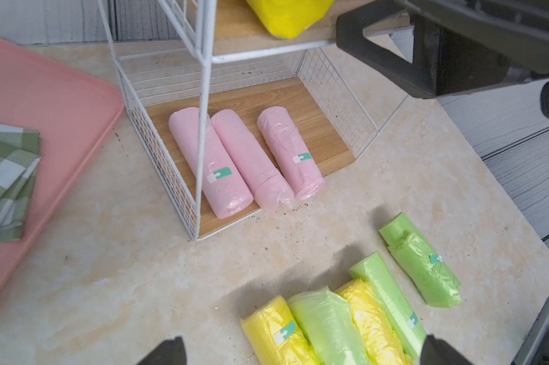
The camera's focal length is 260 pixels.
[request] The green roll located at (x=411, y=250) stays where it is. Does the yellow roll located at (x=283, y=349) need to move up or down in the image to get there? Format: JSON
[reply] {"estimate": "up"}
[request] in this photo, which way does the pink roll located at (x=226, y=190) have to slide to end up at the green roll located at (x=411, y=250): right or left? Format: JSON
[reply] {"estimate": "right"}
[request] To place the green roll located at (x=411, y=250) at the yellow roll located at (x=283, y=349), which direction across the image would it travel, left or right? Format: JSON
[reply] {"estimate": "left"}
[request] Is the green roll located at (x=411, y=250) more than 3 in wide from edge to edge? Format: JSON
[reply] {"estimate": false}
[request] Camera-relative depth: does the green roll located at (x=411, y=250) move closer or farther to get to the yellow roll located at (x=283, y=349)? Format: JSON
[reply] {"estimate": "closer"}
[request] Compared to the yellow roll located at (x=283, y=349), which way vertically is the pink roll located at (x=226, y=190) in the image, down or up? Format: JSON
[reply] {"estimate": "up"}
